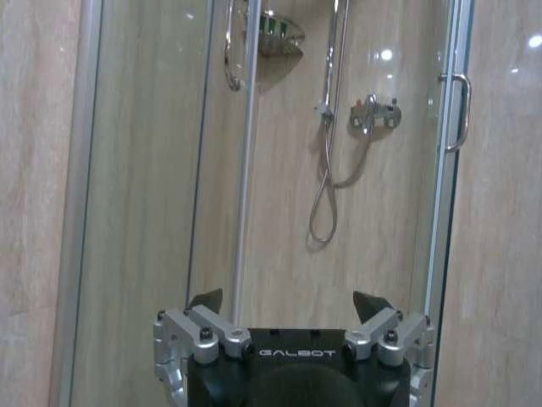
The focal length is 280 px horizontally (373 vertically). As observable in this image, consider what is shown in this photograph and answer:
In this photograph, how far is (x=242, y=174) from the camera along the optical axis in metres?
0.518

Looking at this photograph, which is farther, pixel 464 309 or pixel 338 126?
pixel 338 126

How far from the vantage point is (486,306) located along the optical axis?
980 mm

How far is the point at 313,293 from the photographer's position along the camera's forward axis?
1216mm

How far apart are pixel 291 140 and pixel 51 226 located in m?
0.942

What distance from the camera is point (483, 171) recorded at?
101.5 centimetres

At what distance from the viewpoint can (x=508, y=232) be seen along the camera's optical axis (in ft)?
3.194

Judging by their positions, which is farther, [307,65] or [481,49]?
[307,65]

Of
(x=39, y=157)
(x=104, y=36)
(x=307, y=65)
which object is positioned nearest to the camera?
(x=39, y=157)

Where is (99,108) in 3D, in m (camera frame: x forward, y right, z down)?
(0.678, -0.438, -0.181)

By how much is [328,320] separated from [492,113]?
2.856ft

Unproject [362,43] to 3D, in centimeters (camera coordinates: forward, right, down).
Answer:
(122.4, 38.9, -54.1)

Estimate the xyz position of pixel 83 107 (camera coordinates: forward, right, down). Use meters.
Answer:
(0.660, -0.465, -0.178)

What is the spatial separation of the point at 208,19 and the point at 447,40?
60.9 cm

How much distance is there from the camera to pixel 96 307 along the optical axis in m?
0.653

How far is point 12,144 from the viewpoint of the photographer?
0.571m

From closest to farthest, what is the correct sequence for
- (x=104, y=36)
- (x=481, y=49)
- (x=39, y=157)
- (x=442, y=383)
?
1. (x=39, y=157)
2. (x=104, y=36)
3. (x=442, y=383)
4. (x=481, y=49)

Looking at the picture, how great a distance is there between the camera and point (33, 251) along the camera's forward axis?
1.998 feet

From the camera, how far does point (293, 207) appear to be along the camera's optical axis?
4.189ft

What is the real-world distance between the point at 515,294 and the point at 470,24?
28.01 inches

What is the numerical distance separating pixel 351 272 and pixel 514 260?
558 millimetres

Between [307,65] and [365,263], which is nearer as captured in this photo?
[365,263]

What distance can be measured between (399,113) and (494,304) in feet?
2.084
